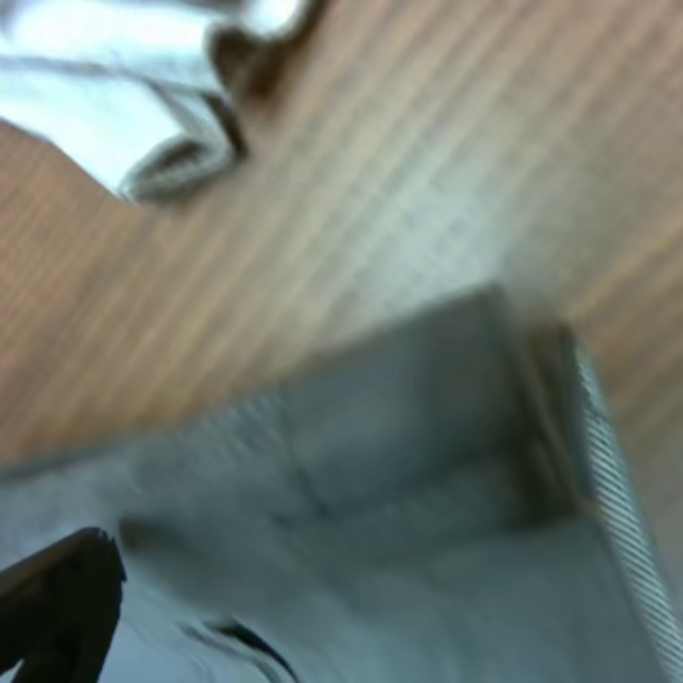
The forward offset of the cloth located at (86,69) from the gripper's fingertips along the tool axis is 10.7 cm.
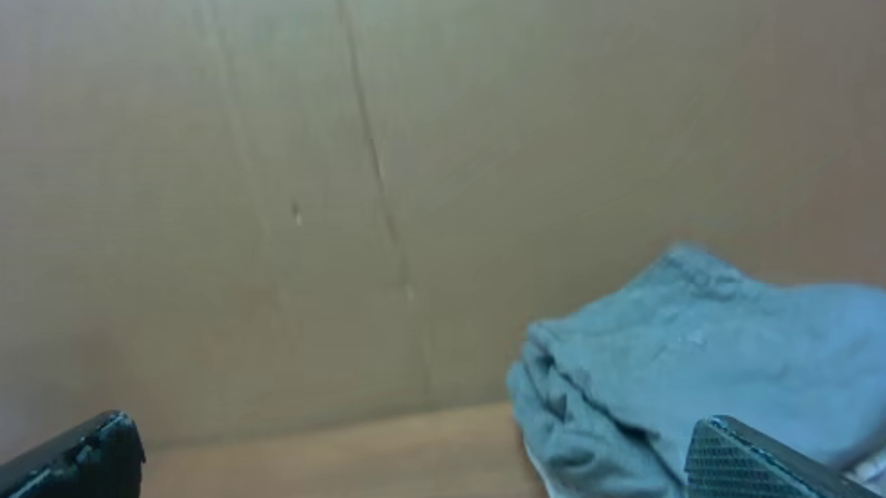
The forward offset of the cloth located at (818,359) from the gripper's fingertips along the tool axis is 26.4 cm.
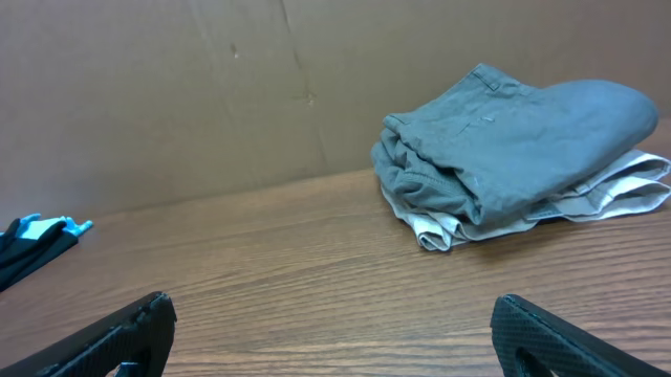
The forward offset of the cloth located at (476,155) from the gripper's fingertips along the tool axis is 28.4 cm.
